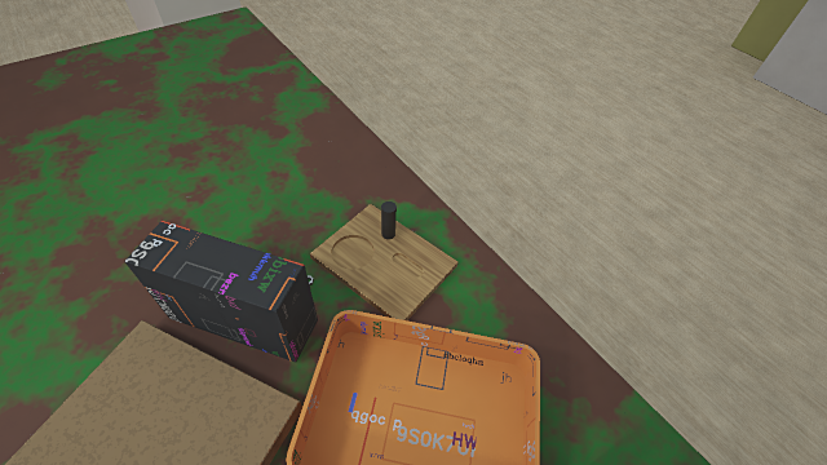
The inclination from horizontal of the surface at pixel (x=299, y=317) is 90°.
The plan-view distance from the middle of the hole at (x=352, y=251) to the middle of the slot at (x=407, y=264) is 62 mm.
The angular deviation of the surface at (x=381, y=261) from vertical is 90°.
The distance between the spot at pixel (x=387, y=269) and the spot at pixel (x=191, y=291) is 188 mm.
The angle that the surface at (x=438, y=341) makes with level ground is 90°.
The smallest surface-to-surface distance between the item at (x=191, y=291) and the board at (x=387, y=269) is 47 mm.
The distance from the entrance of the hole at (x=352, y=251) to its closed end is 5 mm.
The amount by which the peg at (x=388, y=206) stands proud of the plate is 46 mm.
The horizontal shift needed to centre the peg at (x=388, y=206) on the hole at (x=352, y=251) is 46 mm.
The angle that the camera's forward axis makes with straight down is 39°.
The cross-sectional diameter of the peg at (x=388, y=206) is 16 mm.
